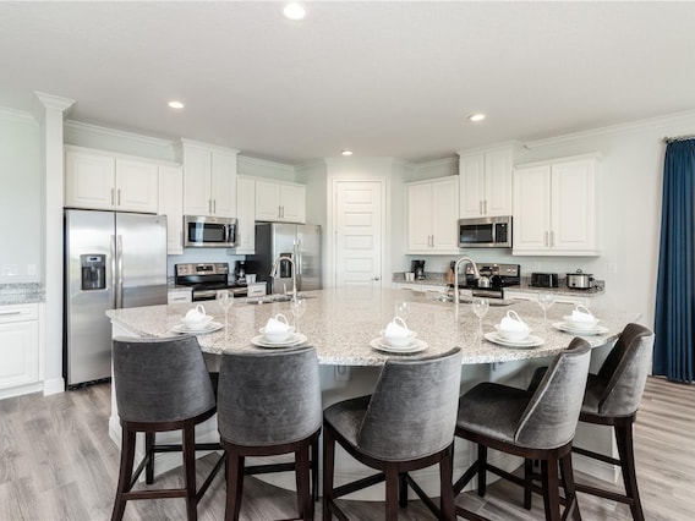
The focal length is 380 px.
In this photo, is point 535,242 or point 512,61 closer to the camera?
point 512,61

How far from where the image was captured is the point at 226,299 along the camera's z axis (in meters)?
2.28

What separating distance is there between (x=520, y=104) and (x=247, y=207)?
3.45 m

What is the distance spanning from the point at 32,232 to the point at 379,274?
157 inches

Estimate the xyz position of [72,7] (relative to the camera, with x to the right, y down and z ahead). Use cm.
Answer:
(-152, -140, 214)

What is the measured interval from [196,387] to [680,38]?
3.41 metres

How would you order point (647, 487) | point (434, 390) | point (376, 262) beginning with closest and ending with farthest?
1. point (434, 390)
2. point (647, 487)
3. point (376, 262)

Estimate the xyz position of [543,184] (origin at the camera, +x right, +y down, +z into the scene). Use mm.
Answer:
(2239, -872, 4342)

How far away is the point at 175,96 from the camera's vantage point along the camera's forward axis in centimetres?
330

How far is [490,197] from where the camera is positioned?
190 inches

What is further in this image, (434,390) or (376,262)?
(376,262)

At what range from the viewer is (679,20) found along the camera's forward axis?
2178 mm

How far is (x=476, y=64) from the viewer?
271cm

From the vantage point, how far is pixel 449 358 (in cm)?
133

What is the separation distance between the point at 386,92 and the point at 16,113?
351cm

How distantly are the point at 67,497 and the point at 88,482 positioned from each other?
0.41 feet

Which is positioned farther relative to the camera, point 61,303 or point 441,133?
point 441,133

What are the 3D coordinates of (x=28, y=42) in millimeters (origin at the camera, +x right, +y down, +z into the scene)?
(-2035, -1396, 2478)

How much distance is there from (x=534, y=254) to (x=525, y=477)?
122 inches

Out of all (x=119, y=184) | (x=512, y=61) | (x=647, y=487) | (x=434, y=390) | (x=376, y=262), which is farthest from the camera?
(x=376, y=262)

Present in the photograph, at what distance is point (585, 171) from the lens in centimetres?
406

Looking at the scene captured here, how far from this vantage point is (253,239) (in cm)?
527

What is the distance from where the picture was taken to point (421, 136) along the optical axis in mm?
4407
